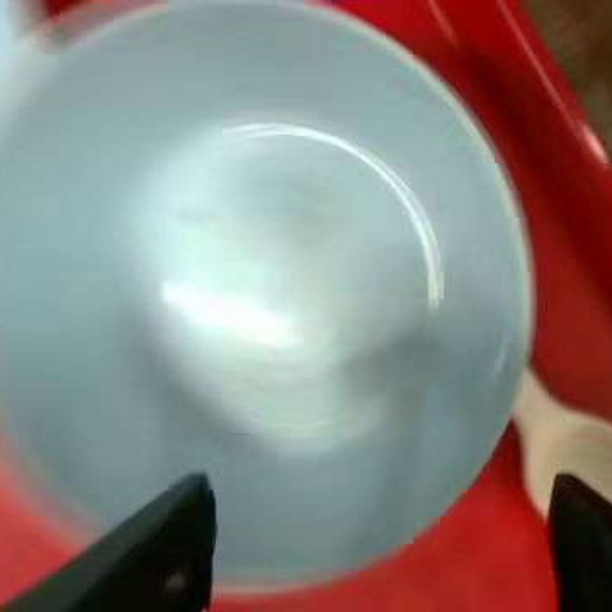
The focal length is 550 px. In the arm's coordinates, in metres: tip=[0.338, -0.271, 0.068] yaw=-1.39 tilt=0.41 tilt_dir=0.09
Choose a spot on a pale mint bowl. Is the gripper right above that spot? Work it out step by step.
Pale mint bowl: at (252, 289)
Going straight down, the gripper lands at: (374, 416)
Offset right in the image ≈ -0.034 m
Offset up in the image ≈ 0.036 m
Image right, in the arm's axes = (cos(yaw), sin(yaw)) = (cos(-1.39), sin(-1.39)) = (0.180, -0.984)
Image up, in the arm's axes = (-sin(yaw), cos(yaw)) = (0.984, 0.180)
Move = offset right × image right + offset up × image up = -0.034 × (0.180, -0.984) + 0.036 × (0.984, 0.180) = (0.029, 0.040) m
New position = tip + move = (0.338, -0.271) + (0.029, 0.040) = (0.367, -0.231) m
Length of the move = √(0.029² + 0.040²) = 0.049 m
Lined up (within 0.02 m)? 0.049 ≥ 0.02, so no
